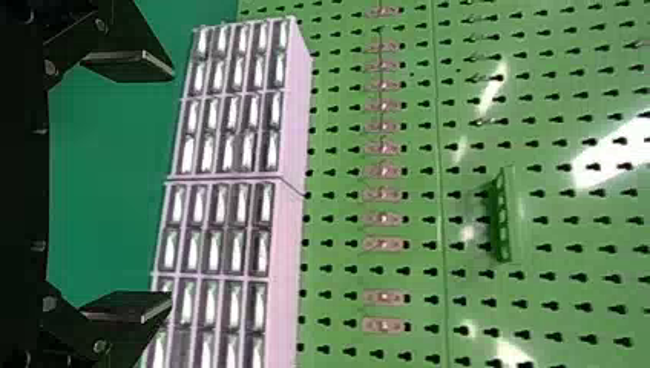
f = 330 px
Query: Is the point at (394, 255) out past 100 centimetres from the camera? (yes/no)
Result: No.
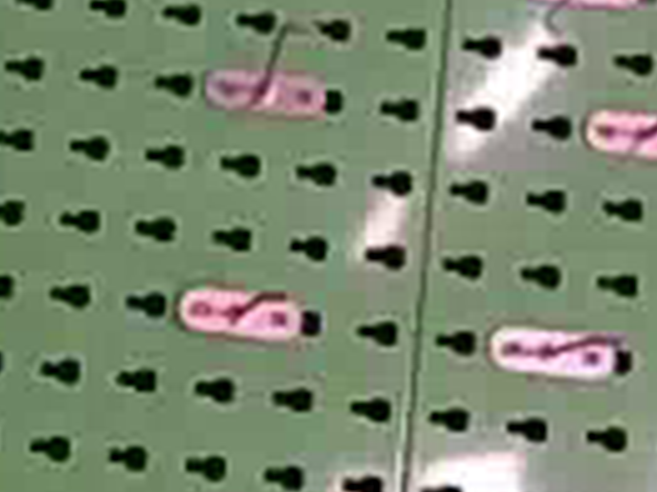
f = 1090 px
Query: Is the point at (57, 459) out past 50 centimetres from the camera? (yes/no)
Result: Yes.
